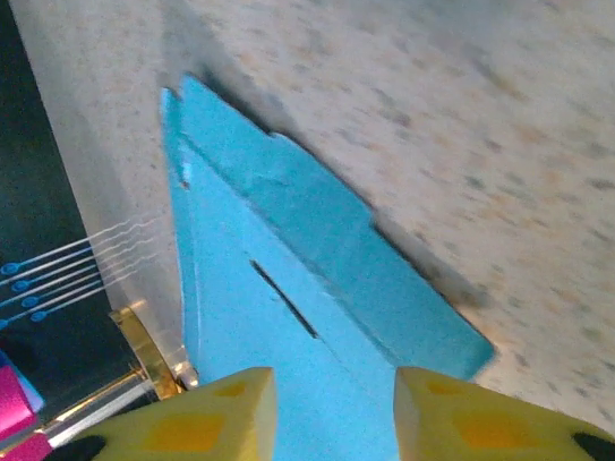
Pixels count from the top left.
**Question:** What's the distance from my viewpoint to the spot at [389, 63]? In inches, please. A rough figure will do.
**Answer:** about 4 in

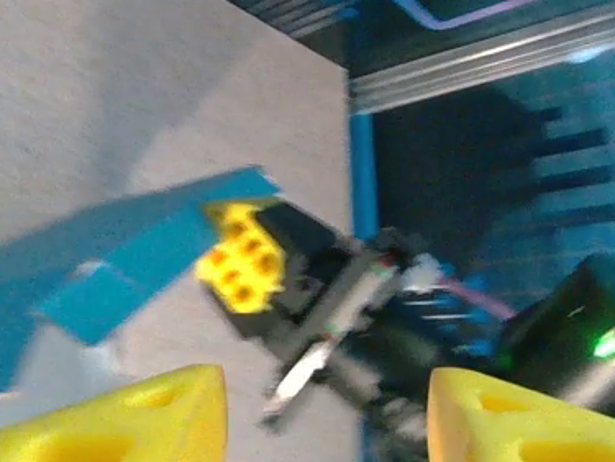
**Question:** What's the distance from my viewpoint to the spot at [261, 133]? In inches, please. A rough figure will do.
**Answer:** about 27 in

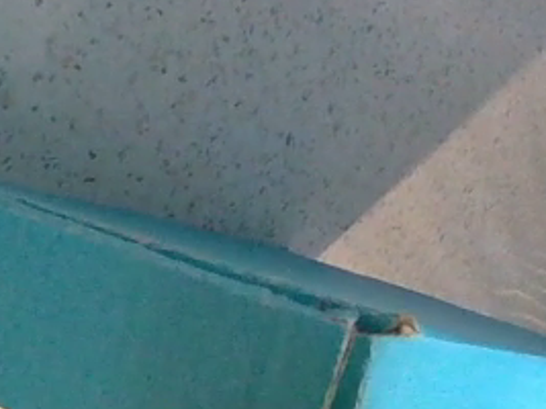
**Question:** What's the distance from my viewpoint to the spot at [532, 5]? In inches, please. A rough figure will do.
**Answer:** about 17 in

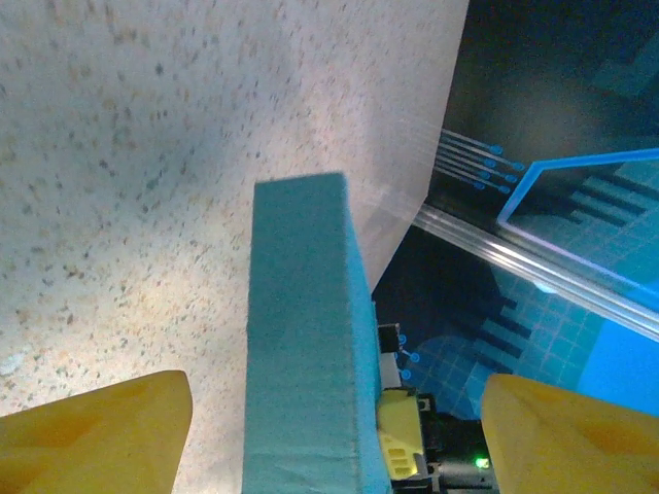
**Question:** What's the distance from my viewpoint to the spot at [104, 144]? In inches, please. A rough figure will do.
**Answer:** about 5 in

